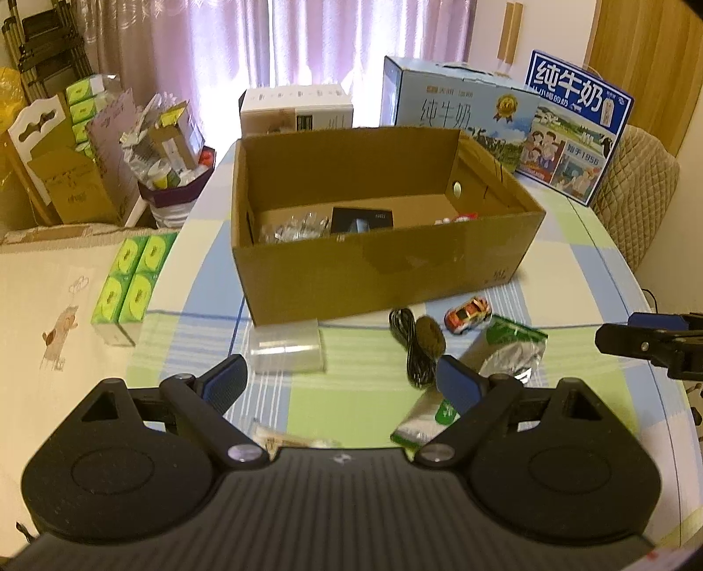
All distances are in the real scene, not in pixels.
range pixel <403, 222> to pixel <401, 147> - 11 cm
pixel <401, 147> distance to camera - 45 cm
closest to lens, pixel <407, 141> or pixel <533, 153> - pixel <407, 141>
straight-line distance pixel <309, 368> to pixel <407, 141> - 34 cm
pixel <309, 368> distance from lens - 32 cm
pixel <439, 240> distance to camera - 30 cm
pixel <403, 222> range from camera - 48 cm
